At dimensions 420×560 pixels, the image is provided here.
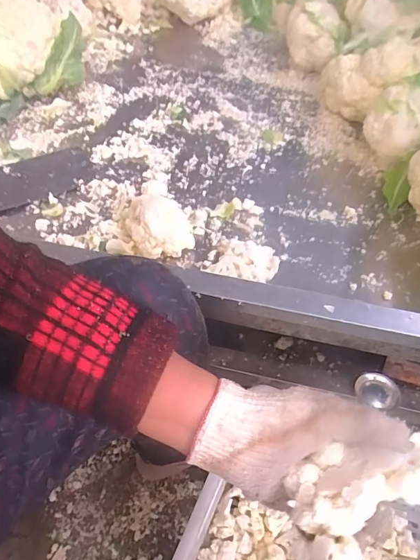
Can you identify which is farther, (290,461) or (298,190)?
(298,190)

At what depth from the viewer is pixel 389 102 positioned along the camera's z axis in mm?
644

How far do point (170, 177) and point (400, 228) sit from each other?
1.161 ft

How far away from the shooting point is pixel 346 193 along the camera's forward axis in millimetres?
660

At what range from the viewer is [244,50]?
3.172 ft

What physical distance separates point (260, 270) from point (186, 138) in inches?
12.83

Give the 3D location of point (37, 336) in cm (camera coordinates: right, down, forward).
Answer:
(-11.9, 4.1, 27.5)

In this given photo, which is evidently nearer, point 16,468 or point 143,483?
point 16,468

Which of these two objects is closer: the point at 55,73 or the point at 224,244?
the point at 224,244

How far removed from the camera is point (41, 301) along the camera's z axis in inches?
11.26

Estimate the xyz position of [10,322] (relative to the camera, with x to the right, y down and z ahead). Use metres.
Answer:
(-0.136, 0.031, 0.275)

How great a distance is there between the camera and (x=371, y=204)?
0.646 m

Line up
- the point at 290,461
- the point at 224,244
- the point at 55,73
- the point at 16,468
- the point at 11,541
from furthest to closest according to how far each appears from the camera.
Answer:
1. the point at 55,73
2. the point at 11,541
3. the point at 224,244
4. the point at 16,468
5. the point at 290,461

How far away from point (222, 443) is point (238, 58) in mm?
876

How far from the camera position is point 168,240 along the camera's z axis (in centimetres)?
52.2

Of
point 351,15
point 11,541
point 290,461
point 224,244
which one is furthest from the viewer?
point 351,15

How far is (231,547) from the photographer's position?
598 mm

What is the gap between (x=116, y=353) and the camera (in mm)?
281

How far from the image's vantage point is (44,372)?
0.913 feet

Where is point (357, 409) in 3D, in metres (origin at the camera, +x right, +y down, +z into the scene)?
(0.103, 0.091, 0.267)

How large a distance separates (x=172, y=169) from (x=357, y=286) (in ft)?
1.119

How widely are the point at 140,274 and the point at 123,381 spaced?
0.395 feet

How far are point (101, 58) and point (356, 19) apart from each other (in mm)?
496
